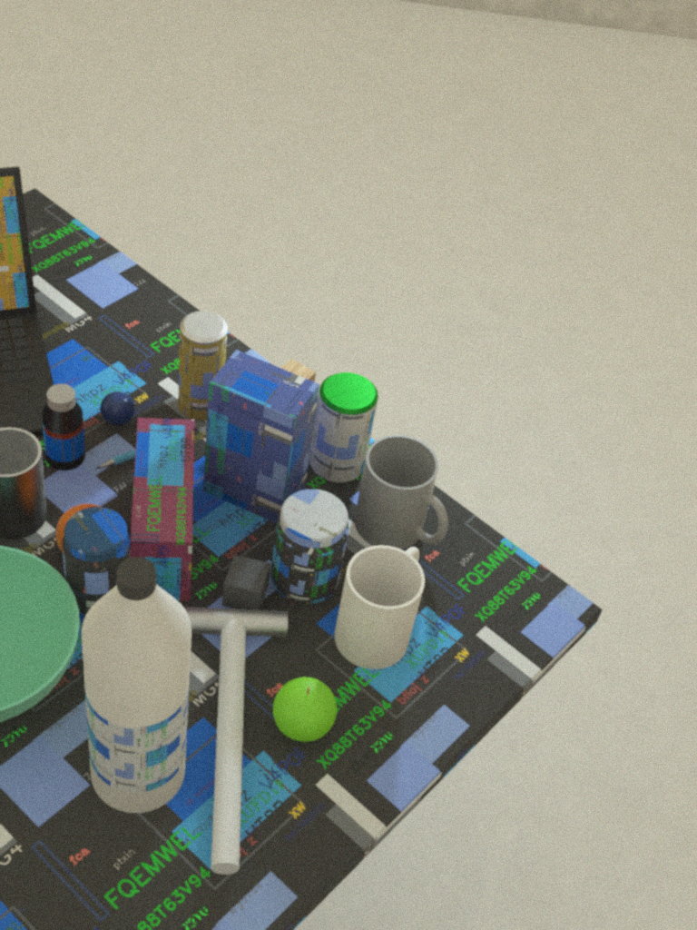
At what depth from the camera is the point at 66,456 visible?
1.41 meters

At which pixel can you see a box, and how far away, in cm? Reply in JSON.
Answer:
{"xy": [258, 434], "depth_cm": 132.3}

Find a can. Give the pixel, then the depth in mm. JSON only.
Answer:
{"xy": [200, 361], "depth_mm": 1425}

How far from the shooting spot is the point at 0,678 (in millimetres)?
1234

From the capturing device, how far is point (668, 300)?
115.88 inches

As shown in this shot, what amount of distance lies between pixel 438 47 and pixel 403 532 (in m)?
2.55

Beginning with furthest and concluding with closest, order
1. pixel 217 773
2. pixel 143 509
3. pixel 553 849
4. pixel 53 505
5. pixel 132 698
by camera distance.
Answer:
pixel 553 849
pixel 53 505
pixel 143 509
pixel 217 773
pixel 132 698

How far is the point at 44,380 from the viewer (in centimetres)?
149.9

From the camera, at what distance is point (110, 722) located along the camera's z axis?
105.0 cm

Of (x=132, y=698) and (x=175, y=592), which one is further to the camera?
(x=175, y=592)

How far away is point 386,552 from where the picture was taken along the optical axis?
1275mm

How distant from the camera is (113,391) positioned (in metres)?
1.47

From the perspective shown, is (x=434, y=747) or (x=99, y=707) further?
(x=434, y=747)

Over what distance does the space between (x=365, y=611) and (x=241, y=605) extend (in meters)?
0.16

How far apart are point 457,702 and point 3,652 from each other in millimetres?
461

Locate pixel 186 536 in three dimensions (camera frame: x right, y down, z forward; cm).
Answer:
(-16.2, 7.1, 125.6)

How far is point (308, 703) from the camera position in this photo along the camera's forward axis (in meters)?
1.20

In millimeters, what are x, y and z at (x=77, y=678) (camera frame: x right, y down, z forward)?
(-269, 212, 1249)

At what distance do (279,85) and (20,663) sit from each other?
2434mm
